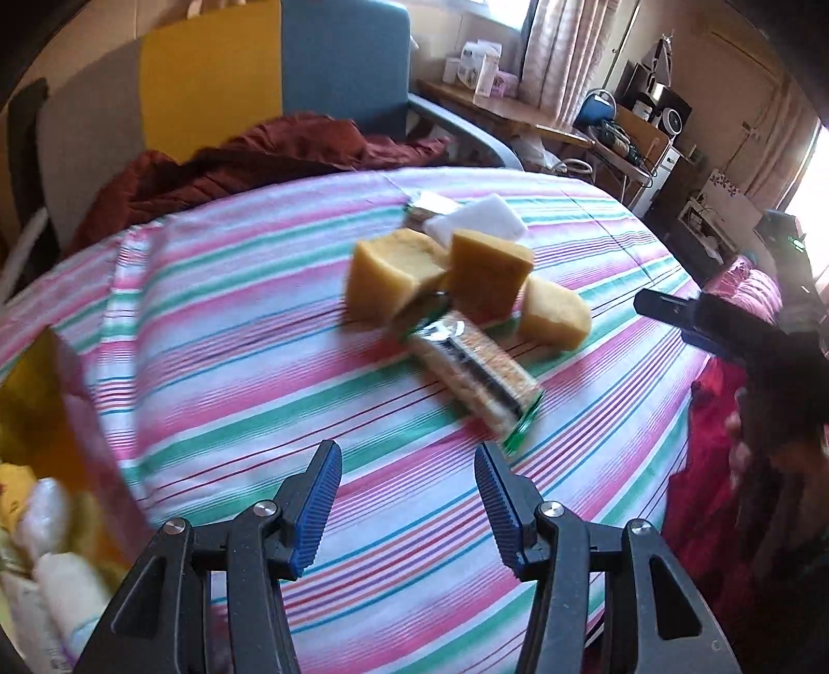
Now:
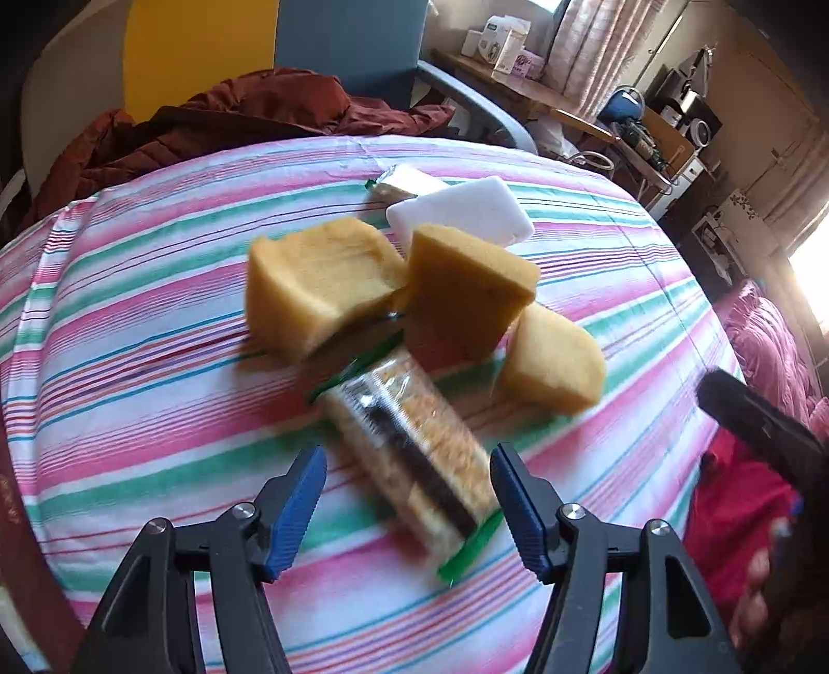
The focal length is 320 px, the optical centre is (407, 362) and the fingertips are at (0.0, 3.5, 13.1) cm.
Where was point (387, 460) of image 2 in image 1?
[458, 370]
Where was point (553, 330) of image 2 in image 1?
[549, 290]
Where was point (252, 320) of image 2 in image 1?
[351, 297]
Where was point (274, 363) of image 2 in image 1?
[365, 327]
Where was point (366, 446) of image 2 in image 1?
[444, 363]
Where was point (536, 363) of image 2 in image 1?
[541, 308]
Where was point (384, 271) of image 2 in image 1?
[436, 260]
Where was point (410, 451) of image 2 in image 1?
[472, 363]
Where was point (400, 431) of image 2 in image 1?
[463, 352]
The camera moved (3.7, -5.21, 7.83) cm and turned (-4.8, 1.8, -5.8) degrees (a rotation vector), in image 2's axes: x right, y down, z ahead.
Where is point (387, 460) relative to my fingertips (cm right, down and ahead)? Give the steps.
In image 1: (458, 370)
Lens distortion: small
With the camera's turn undone = (458, 370) rotated by (4.8, -1.8, 5.8) degrees = (448, 348)
Parallax in y = 348 − 460 = -112 px
Pixels from centre = 348 − 362 = -14 px
Depth = (focal length × move down − pixels from centre × move ahead) / parallax = (320 × (-5.21) − (-14) × 7.83) / (-112) = (-1667.2 − (-109.62)) / (-112) = -1557.58 / (-112) = 13.9 cm
Right of the camera = (x − centre x) × depth / focal length = (387 − 407) × 13.9 / 320 = -0.9 cm
Down from the camera = (y − centre y) × depth / focal length = (460 − 362) × 13.9 / 320 = 4.3 cm
From the fingertips = (right, down, depth) − fingertips = (-0.9, 4.3, 13.9) − (0.0, 3.5, 13.1) = (-0.9, 0.8, 0.8) cm
Between the fingers? maybe
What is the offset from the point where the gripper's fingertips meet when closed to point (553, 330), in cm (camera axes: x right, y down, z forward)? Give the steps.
In image 1: (549, 290)
Lens distortion: too large to triangulate
Depth ≈ 17.4 cm
Right of the camera ≈ 8.6 cm
Down from the camera ≈ -1.9 cm
From the fingertips = (right, down, depth) − fingertips = (8.6, -1.9, 17.4) − (0.0, 3.5, 13.1) = (8.6, -5.4, 4.3) cm
Between the fingers? no
